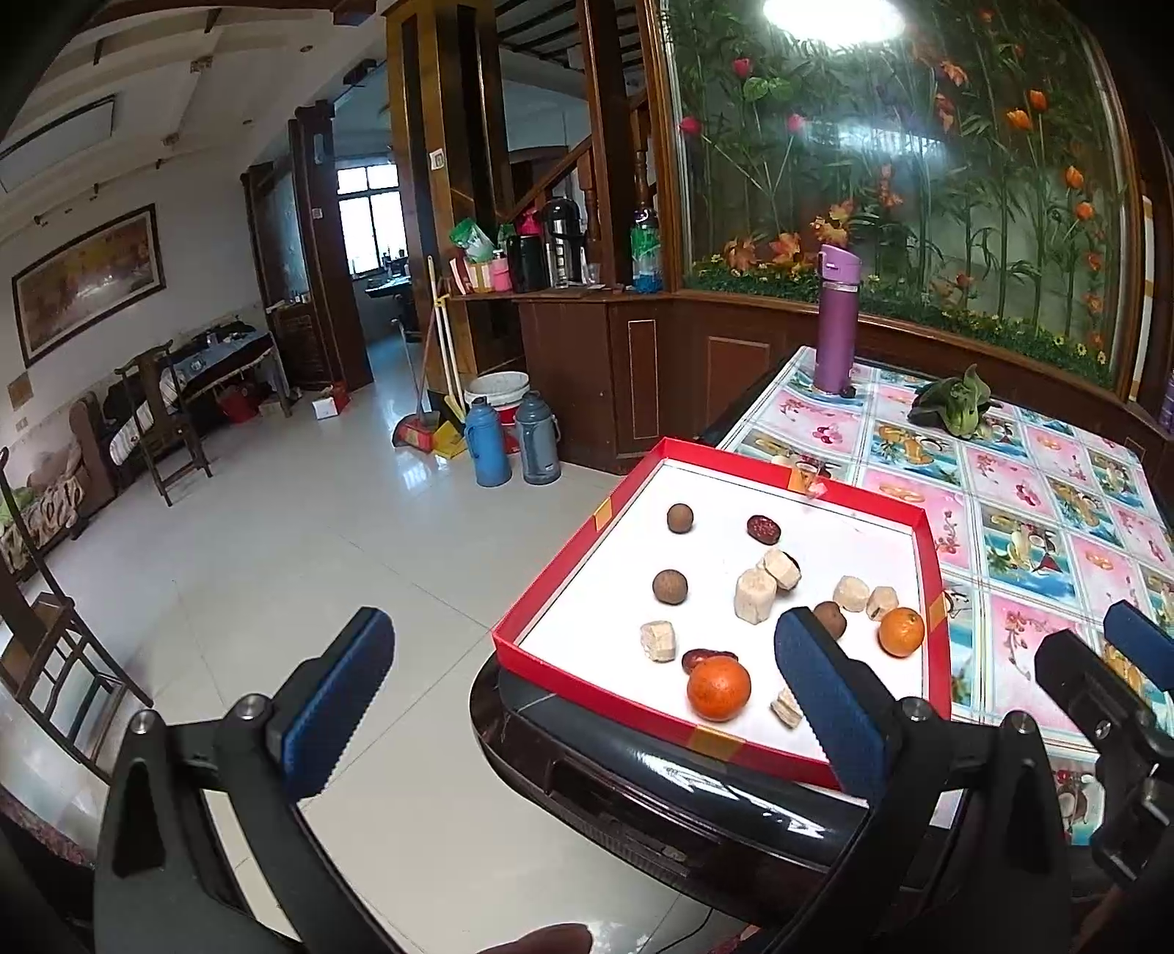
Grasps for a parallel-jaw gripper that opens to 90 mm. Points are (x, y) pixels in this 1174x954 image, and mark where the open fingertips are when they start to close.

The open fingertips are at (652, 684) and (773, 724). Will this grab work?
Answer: Yes

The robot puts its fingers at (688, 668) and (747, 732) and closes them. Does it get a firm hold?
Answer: Yes

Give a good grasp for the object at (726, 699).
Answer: [[666, 685], [761, 718]]

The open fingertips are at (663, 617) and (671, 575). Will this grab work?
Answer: Yes

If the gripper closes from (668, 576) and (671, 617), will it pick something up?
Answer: Yes

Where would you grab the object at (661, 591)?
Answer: [[637, 593], [700, 600]]

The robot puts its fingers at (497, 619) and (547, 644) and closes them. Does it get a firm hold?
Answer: Yes

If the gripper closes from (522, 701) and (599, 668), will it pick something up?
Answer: Yes

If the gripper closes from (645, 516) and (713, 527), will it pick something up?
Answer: Yes

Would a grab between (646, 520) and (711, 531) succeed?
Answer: Yes

